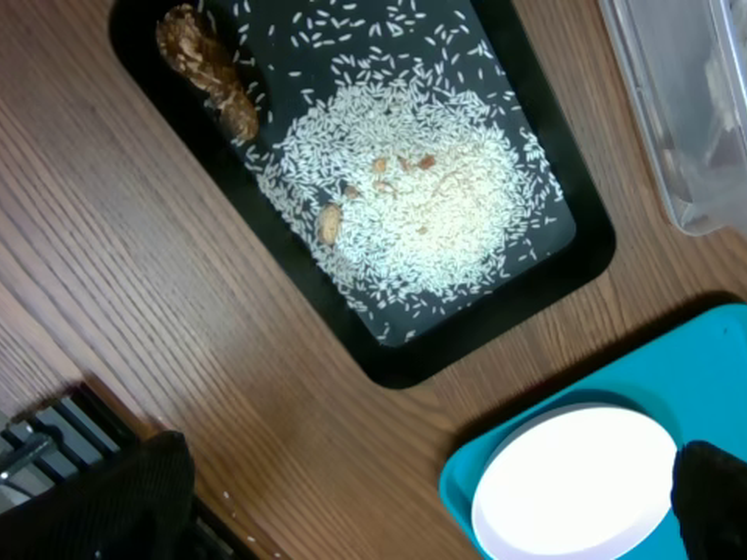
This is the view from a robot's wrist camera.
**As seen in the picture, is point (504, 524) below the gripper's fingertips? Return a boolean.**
True.

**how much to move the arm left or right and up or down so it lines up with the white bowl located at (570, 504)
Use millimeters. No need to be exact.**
121 millimetres to the right, then 311 millimetres down.

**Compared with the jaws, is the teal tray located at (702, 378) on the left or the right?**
Right.

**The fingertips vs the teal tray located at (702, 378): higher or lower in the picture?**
Lower.

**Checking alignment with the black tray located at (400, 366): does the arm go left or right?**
Left.

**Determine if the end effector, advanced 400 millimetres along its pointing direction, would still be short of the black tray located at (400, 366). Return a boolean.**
False

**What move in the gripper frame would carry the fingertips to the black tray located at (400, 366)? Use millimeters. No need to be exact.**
26 millimetres to the left, then 142 millimetres down, then 229 millimetres forward.

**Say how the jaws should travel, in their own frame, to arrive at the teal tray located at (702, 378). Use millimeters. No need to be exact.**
228 millimetres to the right, then 193 millimetres down, then 281 millimetres forward.

